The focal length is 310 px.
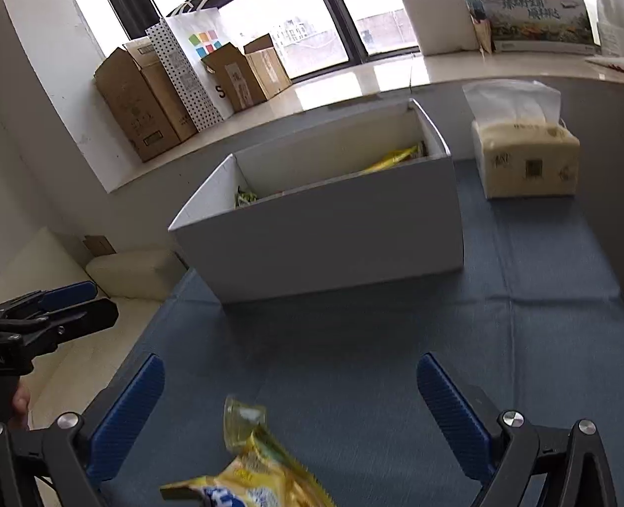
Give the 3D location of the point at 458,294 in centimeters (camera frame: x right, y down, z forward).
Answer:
(13.4, 3.6, 25.5)

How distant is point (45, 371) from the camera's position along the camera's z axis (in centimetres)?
77.7

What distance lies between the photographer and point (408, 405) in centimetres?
19.7

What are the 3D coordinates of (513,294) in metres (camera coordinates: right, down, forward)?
(0.180, 0.034, 0.228)

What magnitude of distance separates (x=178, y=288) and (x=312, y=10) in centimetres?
94.8

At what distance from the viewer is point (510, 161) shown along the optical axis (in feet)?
0.947

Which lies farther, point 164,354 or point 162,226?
point 162,226

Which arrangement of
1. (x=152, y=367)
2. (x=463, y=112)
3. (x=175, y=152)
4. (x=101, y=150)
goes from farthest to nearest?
(x=101, y=150)
(x=175, y=152)
(x=463, y=112)
(x=152, y=367)

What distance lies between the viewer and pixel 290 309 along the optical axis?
319 millimetres

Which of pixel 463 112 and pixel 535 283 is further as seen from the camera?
pixel 463 112

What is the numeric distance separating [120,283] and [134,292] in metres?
0.080

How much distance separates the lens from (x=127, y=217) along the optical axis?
2.820ft

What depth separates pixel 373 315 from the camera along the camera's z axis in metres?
0.274

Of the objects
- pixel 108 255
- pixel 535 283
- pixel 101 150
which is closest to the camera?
pixel 535 283

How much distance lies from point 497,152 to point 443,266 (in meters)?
0.153

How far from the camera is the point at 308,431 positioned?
208 mm

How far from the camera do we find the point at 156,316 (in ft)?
1.318

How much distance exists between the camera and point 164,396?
0.278 metres

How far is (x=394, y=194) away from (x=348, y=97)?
0.985ft

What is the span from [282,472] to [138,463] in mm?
178

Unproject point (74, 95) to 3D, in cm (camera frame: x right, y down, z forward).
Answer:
(-74.4, -52.6, 66.3)

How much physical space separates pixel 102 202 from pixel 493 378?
1115mm

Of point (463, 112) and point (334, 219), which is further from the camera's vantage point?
point (463, 112)
